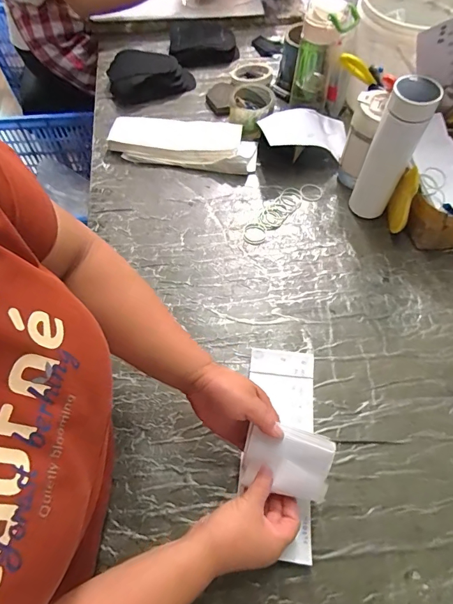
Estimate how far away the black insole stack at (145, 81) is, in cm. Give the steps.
Edges: (109, 91), (193, 76)
Physical span ≈ 19.4 cm
Span in pixels = √((193 - 109)² + (91 - 76)²) = 85 px
Focal length ≈ 390 px
Depth = focal length × physical span / span in pixels = 390 × 19.4 / 85 = 89.0 cm
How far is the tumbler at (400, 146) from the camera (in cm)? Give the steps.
Edges: (426, 76), (356, 216)
Physical span ≈ 25.1 cm
Span in pixels = √((426 - 356)² + (216 - 76)²) = 157 px
Depth = focal length × physical span / span in pixels = 390 × 25.1 / 157 = 62.4 cm
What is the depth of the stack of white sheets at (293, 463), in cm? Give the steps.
Edges: (243, 452), (329, 473)
Physical span ≈ 10.0 cm
Span in pixels = √((329 - 243)² + (473 - 452)²) = 89 px
Depth = focal length × physical span / span in pixels = 390 × 10.0 / 89 = 43.8 cm
